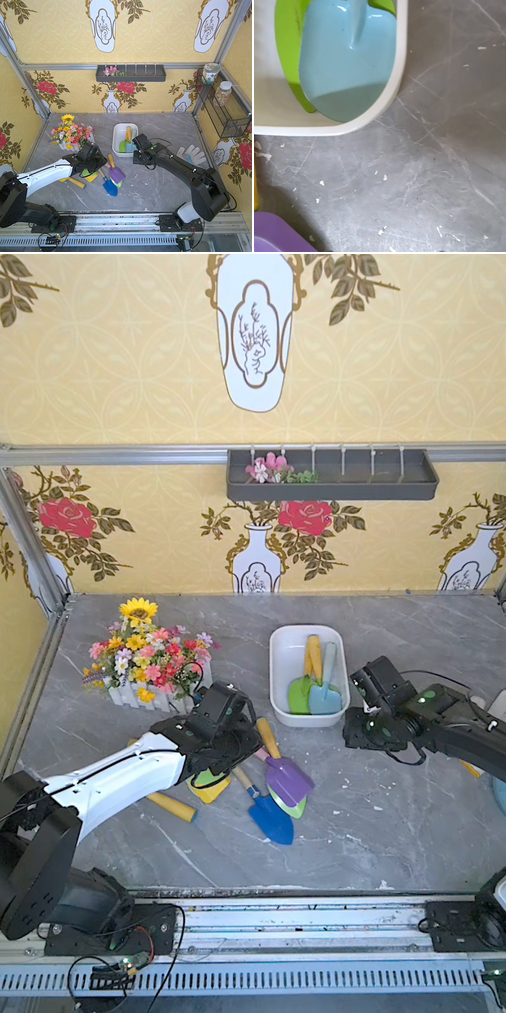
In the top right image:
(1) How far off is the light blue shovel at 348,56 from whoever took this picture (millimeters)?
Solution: Looks like 176 mm.
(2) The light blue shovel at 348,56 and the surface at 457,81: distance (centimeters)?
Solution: My estimate is 9.4 cm.
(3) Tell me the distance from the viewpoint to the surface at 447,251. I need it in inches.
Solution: 6.8 in or so.
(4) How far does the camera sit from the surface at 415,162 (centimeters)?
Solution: The camera is 18.3 cm from the surface at 415,162.
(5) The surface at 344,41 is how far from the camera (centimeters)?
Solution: Roughly 17.6 cm from the viewpoint.
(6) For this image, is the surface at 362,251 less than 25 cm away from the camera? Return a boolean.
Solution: True
